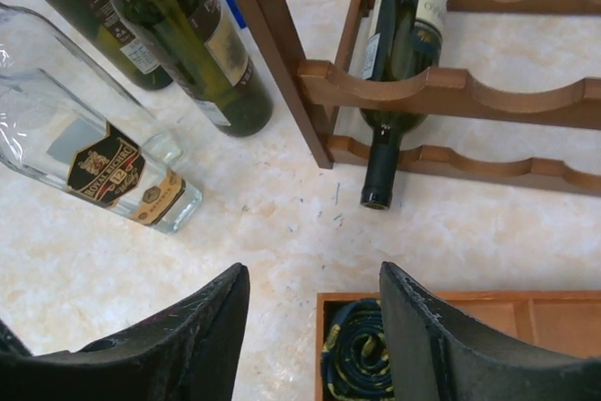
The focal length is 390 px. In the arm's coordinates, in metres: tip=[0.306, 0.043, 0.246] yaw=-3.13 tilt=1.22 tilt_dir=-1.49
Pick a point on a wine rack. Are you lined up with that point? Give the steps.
Wine rack: at (600, 103)
Spot straight below the gripper: (357, 314)
Offset right in the image: about 0.161 m
Offset up in the image: about 0.115 m
Image right, in the arm's axes = (cos(yaw), sin(yaw)) = (cos(-3.13), sin(-3.13)) = (-1.000, -0.012)
Image up, in the arm's axes = (-sin(yaw), cos(yaw)) = (0.012, -1.000)
Move = offset right * image right + offset up * image up = 0.161 * (-1.000, -0.012) + 0.115 * (0.012, -1.000) = (-0.160, -0.117) m
Target = tip + move = (0.306, 0.043) + (-0.160, -0.117) = (0.146, -0.074) m
Length of the move = sqrt((-0.160)^2 + (-0.117)^2) = 0.198 m
Lined up (within 0.02 m)? 0.198 >= 0.02, so no
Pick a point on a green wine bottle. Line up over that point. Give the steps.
Green wine bottle: at (183, 27)
Spot straight below the gripper: (357, 314)
Offset right in the image: about -0.120 m
Offset up in the image: about 0.207 m
Image right, in the arm's axes = (cos(yaw), sin(yaw)) = (cos(-3.13), sin(-3.13)) = (-1.000, -0.012)
Image up, in the arm's axes = (-sin(yaw), cos(yaw)) = (0.012, -1.000)
Move = offset right * image right + offset up * image up = -0.120 * (-1.000, -0.012) + 0.207 * (0.012, -1.000) = (0.122, -0.206) m
Target = tip + move = (0.306, 0.043) + (0.122, -0.206) = (0.428, -0.163) m
Length of the move = sqrt(0.122^2 + (-0.206)^2) = 0.239 m
Lined up to begin with (within 0.02 m)? 0.239 >= 0.02, so no
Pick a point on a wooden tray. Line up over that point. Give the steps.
Wooden tray: at (579, 323)
Spot straight below the gripper: (357, 314)
Offset right in the image: about 0.185 m
Offset up in the image: about -0.005 m
Image right, in the arm's axes = (cos(yaw), sin(yaw)) = (cos(-3.13), sin(-3.13)) = (-1.000, -0.012)
Image up, in the arm's axes = (-sin(yaw), cos(yaw)) = (0.012, -1.000)
Move = offset right * image right + offset up * image up = 0.185 * (-1.000, -0.012) + (-0.005) * (0.012, -1.000) = (-0.185, 0.003) m
Target = tip + move = (0.306, 0.043) + (-0.185, 0.003) = (0.121, 0.046) m
Length of the move = sqrt((-0.185)^2 + 0.003^2) = 0.185 m
Lined up to begin with (within 0.02 m)? 0.185 >= 0.02, so no
